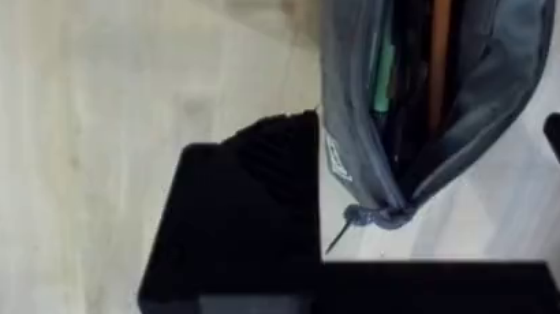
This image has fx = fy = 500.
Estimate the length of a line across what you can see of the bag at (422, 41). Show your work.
True size: about 13.9 cm
Endpoints: (320, 39), (549, 44)
Apparent size = sqrt((549 - 320)^2 + (44 - 39)^2) = 229 px
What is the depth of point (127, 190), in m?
0.396
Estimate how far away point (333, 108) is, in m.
0.327
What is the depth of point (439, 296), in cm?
9.9
